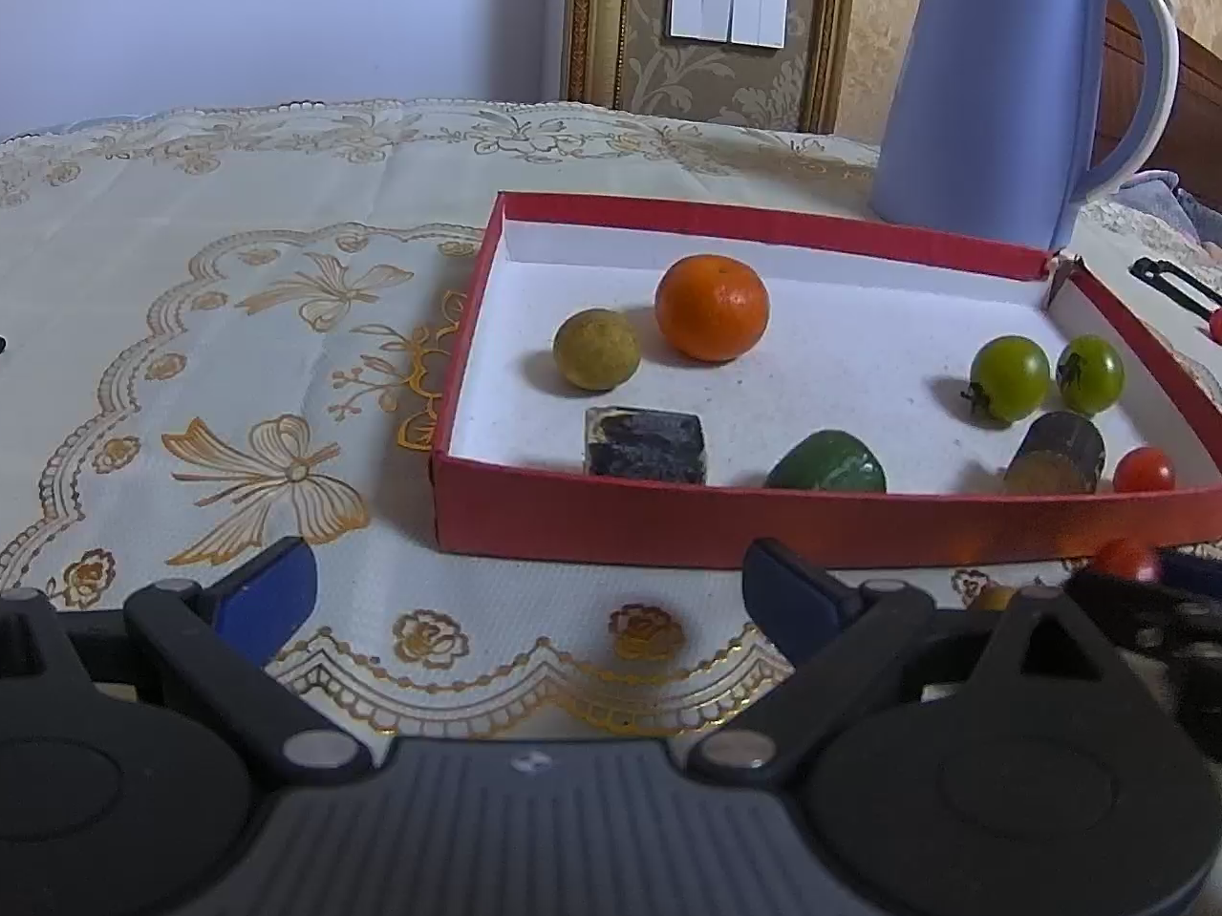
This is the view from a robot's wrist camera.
What distance separates the green fruit located at (x=835, y=460) from the yellowish fruit located at (x=596, y=349) in cm? Digits only.
8.6
Tell me the width of the yellowish fruit located at (x=596, y=349) in the real world. Use cm. Digits only.
2.8
Depth reading at the red cherry tomato located at (x=1137, y=478) in cm? Digits only.
18.4
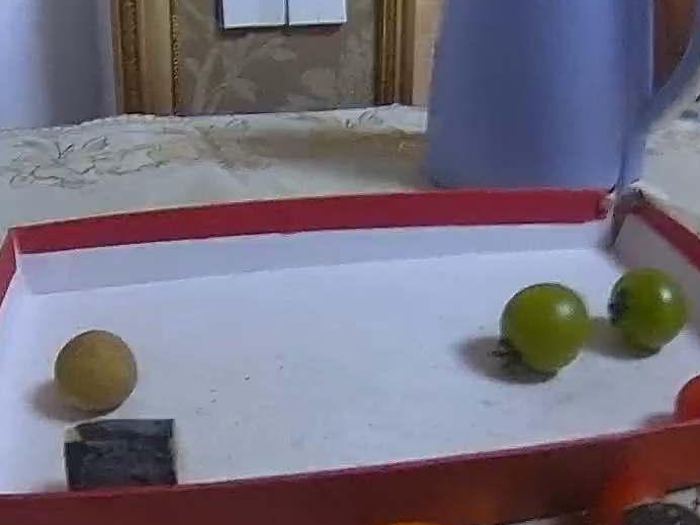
What distance separates the yellowish round fruit located at (x=96, y=372) from the blue kettle located at (x=545, y=93) in cm? Digits only.
31.1
Tell me the width of the yellowish round fruit located at (x=96, y=372) in the real world. Use cm. Digits only.
2.7
Depth reading at the yellowish round fruit located at (x=96, y=372) in cm? Digits only.
24.4
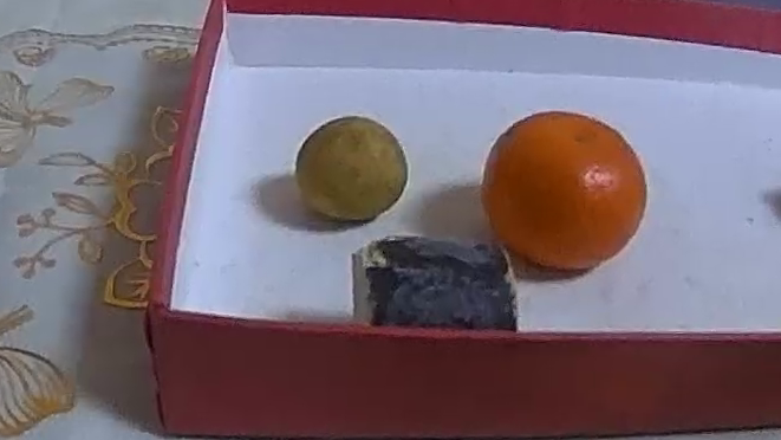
What distance separates the yellowish fruit located at (x=353, y=173) from the tray located at (x=668, y=354) in cm? Digits only.
9.6
Depth reading at the yellowish fruit located at (x=353, y=173) in cm? Digits only.
22.4
